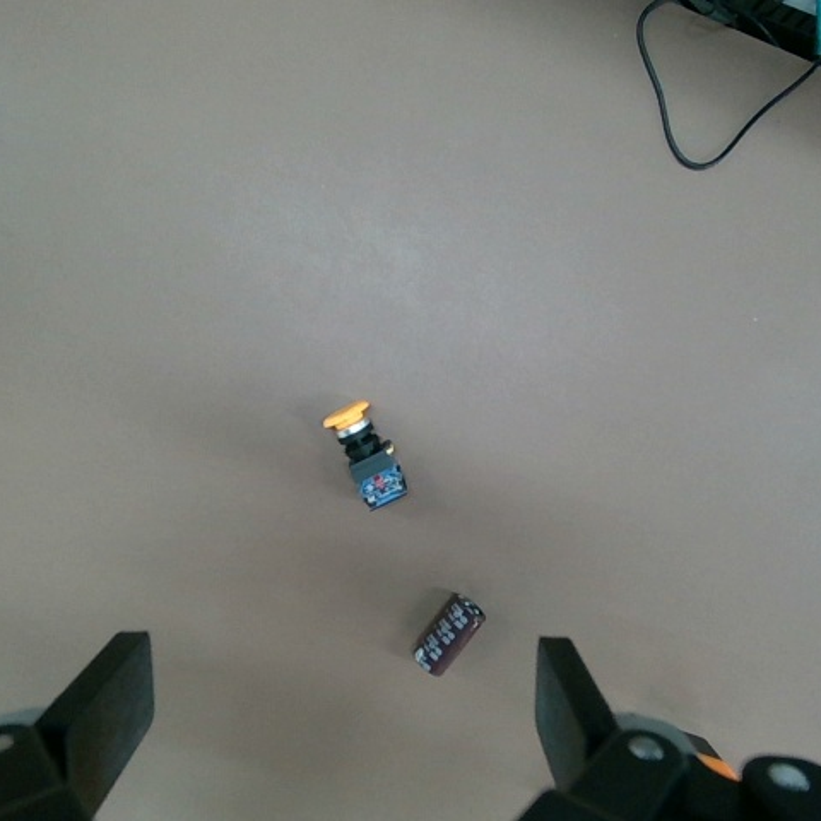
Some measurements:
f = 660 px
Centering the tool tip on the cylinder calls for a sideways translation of 59 millimetres to the right.
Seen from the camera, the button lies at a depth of 509 millimetres.
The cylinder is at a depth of 524 millimetres.
